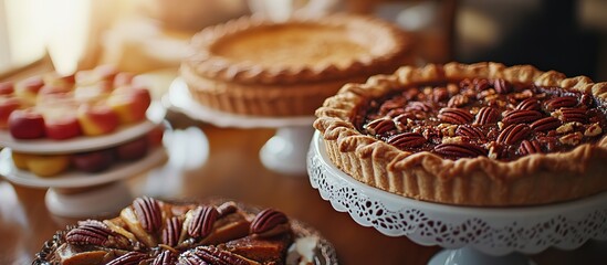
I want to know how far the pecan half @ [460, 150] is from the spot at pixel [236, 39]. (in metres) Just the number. 0.460
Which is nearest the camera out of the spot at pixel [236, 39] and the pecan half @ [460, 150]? pecan half @ [460, 150]
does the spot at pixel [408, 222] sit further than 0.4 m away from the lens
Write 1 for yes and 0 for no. 1
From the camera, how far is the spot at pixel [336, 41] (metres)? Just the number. 1.219
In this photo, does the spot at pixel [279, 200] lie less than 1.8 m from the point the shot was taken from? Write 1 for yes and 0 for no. 1
